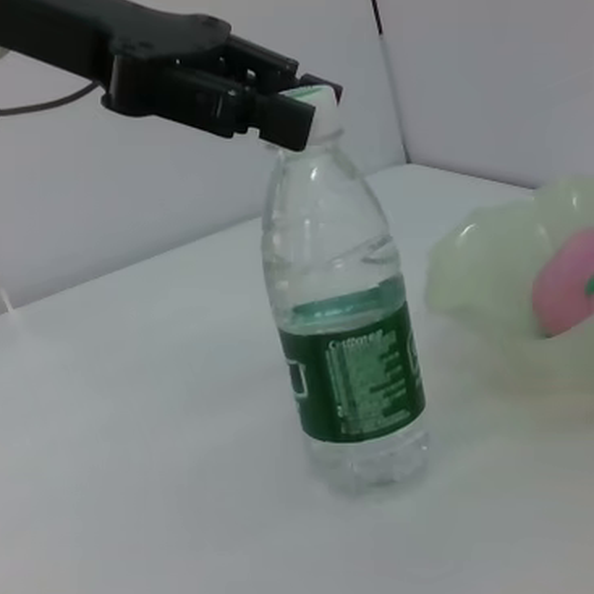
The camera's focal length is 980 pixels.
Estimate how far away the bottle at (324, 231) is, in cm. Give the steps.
Physical size ≈ 18.4 cm
Opposite edges: (296, 91), (375, 486)
Size in pixels = √((375 − 296)² + (486 − 91)²) = 403 px
Depth = focal length × physical size ÷ size in pixels = 980 × 18.4 ÷ 403 = 44.7 cm
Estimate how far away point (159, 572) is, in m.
0.434
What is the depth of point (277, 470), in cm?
49.0
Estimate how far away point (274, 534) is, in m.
0.439
